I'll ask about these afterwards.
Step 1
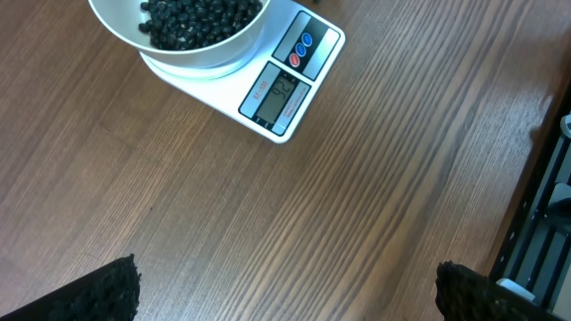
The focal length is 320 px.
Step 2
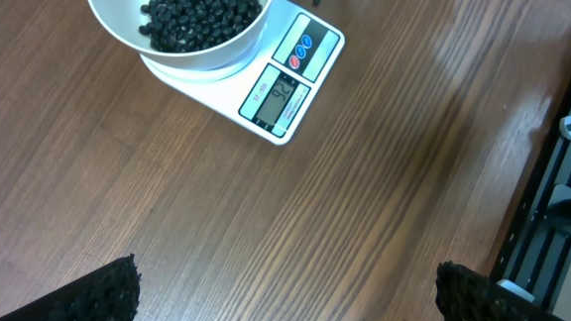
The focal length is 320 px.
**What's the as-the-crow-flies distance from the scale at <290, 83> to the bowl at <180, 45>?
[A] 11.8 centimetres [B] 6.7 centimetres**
A

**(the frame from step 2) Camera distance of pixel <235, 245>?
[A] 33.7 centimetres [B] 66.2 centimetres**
A

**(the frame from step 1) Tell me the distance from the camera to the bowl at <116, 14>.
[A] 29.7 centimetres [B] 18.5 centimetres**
A

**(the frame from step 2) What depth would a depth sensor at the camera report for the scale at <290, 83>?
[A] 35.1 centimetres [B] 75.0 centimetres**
A

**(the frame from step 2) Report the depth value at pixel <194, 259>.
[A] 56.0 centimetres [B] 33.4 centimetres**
B

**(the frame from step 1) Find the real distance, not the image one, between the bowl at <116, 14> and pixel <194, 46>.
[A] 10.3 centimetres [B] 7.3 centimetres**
B

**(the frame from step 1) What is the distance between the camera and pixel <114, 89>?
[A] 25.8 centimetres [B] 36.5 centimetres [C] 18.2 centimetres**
B

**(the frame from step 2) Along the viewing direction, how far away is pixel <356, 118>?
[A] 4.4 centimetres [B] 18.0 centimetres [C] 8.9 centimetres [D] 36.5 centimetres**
D

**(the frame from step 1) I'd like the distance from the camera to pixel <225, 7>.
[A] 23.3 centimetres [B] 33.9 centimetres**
B

